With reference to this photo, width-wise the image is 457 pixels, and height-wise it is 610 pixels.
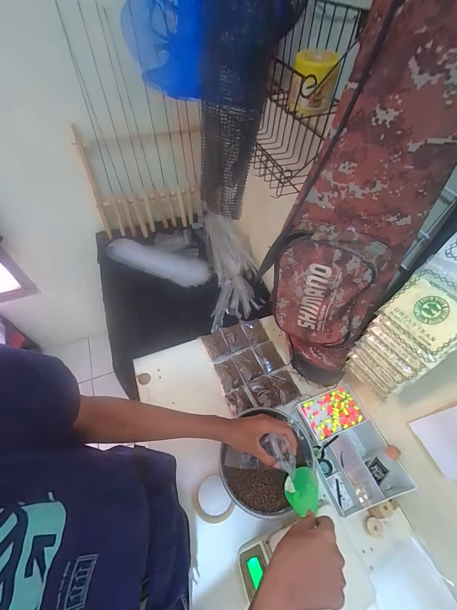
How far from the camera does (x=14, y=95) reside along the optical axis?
0.87 m

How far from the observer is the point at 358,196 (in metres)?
0.32

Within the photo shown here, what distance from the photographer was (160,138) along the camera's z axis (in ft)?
2.89

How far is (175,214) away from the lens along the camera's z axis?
1094 mm

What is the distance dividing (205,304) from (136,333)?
28.7 centimetres

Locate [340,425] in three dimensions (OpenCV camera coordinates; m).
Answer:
(0.256, 0.274, 0.587)

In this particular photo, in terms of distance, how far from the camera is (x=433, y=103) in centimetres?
23.6

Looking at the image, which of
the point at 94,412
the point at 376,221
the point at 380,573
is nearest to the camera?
the point at 376,221

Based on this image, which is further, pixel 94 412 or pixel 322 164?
pixel 94 412

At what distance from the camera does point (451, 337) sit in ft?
1.07

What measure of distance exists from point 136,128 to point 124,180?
165 millimetres

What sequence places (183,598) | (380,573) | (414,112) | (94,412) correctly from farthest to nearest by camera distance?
(380,573), (183,598), (94,412), (414,112)

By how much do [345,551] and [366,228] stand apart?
1.991 feet

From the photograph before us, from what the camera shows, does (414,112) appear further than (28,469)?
Yes

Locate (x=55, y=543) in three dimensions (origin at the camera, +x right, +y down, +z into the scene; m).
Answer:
(-0.140, 0.194, 0.209)

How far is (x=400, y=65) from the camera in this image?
0.781 feet

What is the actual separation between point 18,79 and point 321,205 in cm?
106.7

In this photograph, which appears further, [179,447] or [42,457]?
[179,447]

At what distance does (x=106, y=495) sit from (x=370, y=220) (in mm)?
443

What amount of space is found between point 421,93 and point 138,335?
37.48 inches

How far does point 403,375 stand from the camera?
0.40m

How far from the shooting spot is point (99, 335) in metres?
1.51

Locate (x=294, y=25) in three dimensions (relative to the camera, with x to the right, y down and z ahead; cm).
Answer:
(11.7, -49.3, 45.3)
